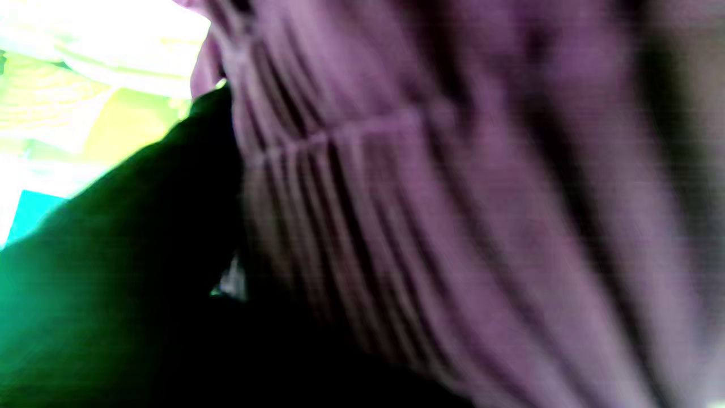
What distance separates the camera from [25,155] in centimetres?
58.2

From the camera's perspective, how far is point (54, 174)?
58.5 cm

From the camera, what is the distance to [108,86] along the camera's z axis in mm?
633

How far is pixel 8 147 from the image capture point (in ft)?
1.898
